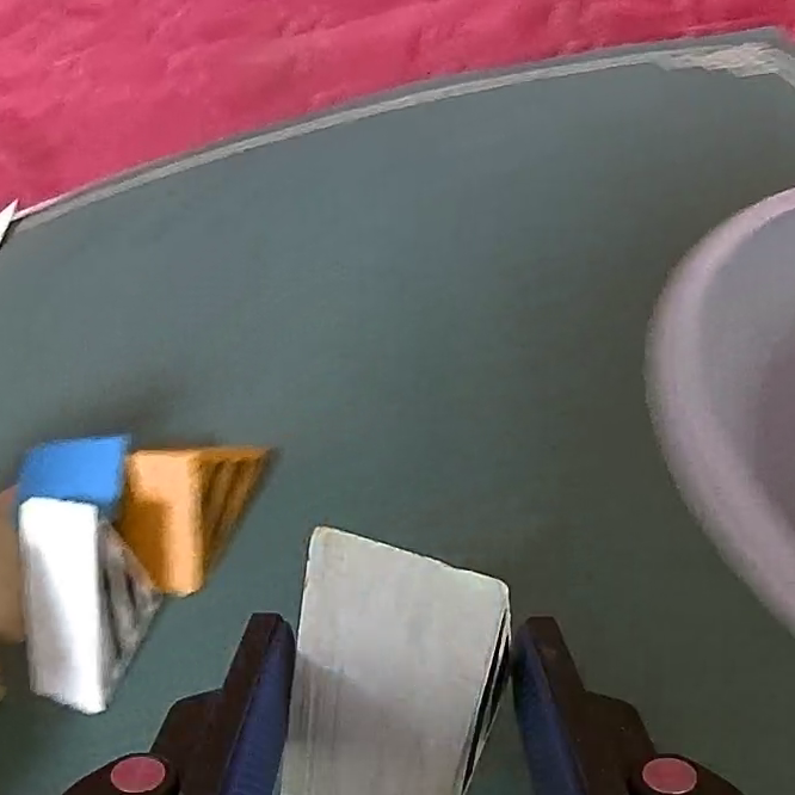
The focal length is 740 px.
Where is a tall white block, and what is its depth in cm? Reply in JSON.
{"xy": [63, 609], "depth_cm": 18.8}
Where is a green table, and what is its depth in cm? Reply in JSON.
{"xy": [457, 304], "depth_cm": 28.1}
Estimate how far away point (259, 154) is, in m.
0.47
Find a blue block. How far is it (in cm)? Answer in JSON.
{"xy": [75, 466], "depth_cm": 21.2}
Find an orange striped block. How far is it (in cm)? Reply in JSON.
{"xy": [189, 513], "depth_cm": 20.8}
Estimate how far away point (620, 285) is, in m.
0.27
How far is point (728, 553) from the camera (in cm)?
17.2
